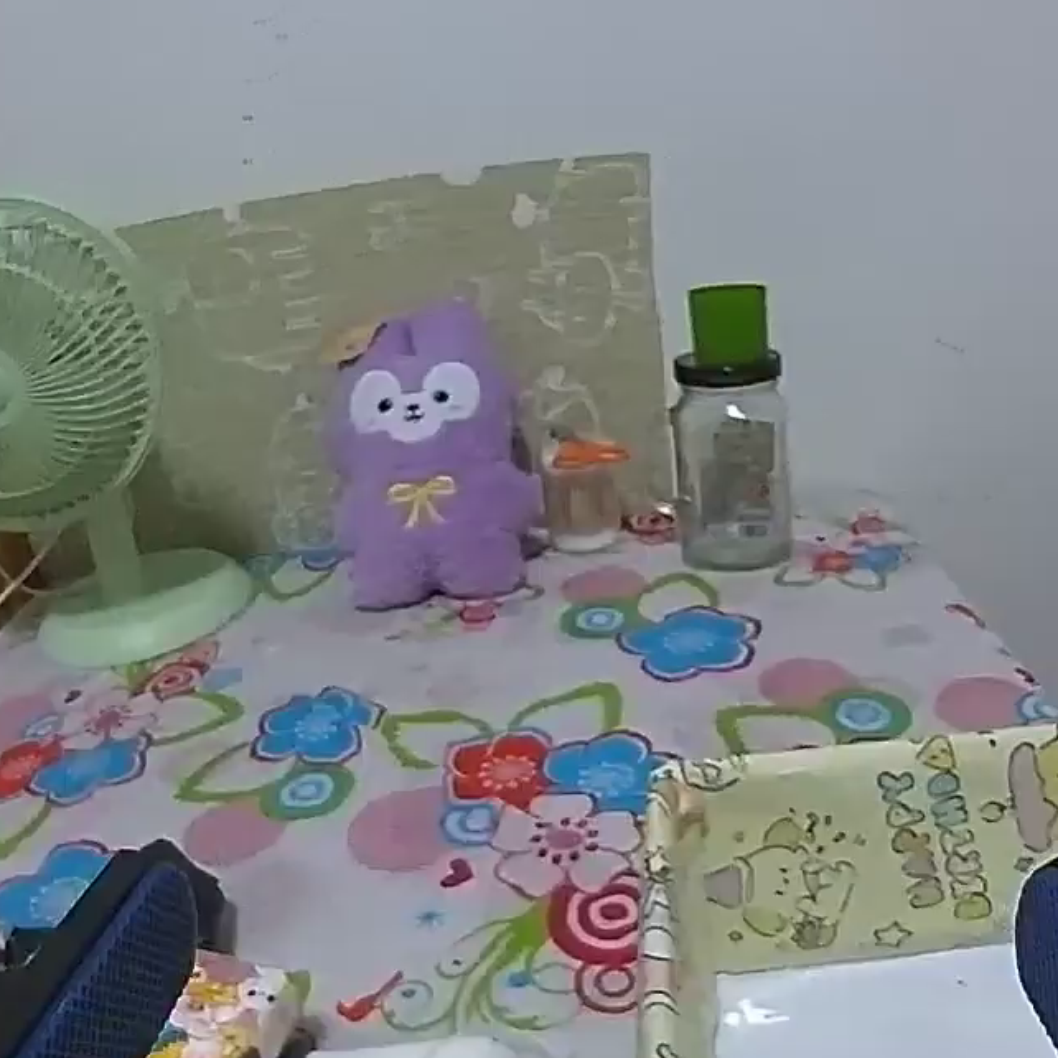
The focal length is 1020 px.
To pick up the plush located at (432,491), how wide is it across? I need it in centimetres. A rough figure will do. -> I'd put it at 13cm.
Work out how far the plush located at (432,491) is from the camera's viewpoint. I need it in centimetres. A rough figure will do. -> 68cm, roughly.
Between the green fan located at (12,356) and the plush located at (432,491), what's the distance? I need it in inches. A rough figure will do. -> Looks like 12in.
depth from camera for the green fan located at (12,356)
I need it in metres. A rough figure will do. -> Depth: 0.53m.
